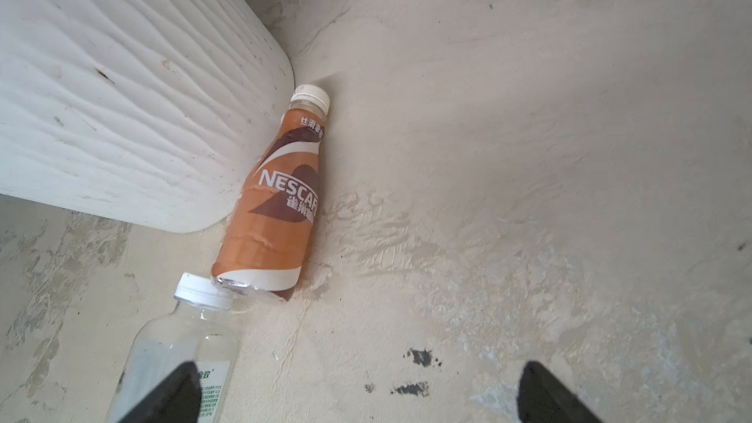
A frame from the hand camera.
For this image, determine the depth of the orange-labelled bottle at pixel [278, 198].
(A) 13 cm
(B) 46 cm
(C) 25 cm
(C) 25 cm
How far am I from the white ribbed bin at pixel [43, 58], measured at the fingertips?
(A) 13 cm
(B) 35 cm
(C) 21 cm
(C) 21 cm
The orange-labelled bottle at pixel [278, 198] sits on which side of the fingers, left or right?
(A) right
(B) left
(B) left
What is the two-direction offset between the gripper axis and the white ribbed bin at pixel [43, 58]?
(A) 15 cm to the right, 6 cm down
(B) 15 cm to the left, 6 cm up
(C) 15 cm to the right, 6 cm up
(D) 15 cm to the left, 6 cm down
(B) 15 cm to the left, 6 cm up
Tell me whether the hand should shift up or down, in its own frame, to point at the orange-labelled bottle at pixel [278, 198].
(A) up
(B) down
(B) down
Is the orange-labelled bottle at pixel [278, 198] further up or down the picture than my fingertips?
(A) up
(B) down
(A) up
